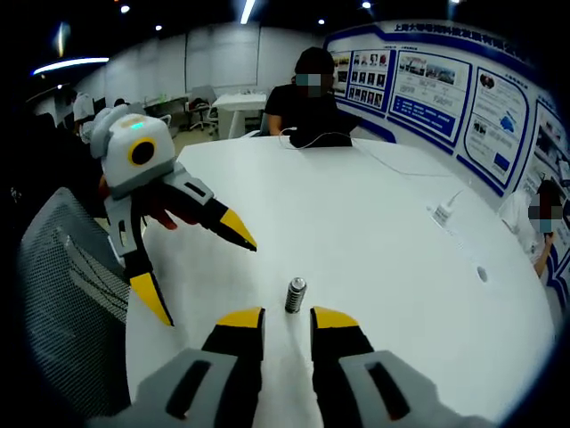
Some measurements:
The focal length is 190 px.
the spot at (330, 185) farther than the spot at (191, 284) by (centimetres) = 19.5
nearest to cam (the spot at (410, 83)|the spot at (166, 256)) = spot at (166, 256)
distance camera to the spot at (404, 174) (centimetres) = 49.6
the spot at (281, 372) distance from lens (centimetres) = 13.4
